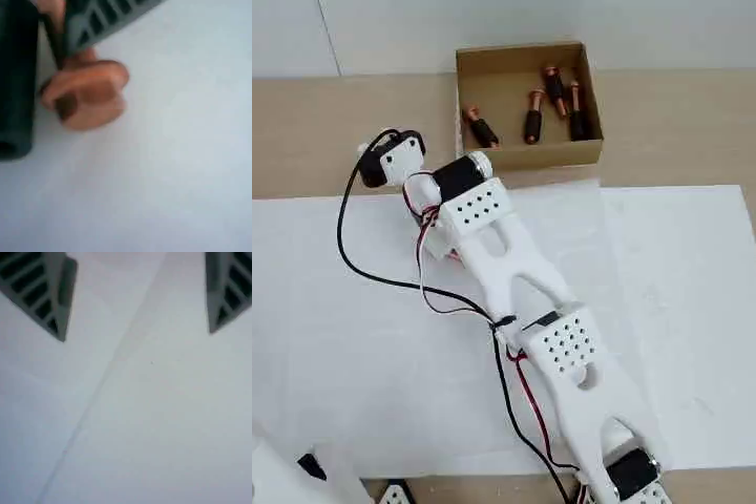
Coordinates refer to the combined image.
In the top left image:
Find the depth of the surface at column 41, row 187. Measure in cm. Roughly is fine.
17 cm
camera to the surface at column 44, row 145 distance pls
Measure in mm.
162 mm
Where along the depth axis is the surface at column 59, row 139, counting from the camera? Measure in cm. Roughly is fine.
16 cm
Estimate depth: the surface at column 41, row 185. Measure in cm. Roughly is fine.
17 cm
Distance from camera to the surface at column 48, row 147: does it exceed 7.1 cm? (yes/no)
yes
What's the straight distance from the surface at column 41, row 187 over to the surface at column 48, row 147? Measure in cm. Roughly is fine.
3 cm
